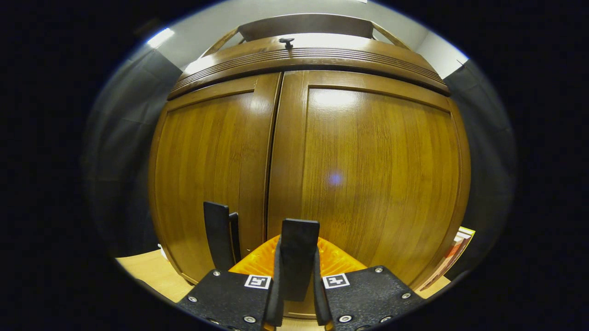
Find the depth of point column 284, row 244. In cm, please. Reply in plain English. Roughly 11.3 cm from the viewpoint.
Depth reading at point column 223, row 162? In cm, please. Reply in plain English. 18.2 cm or so.
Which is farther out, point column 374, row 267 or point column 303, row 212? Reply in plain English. Probably point column 303, row 212.
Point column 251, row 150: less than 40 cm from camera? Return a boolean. true
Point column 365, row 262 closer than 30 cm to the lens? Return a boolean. true
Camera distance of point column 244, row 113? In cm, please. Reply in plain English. Around 18.0 cm.
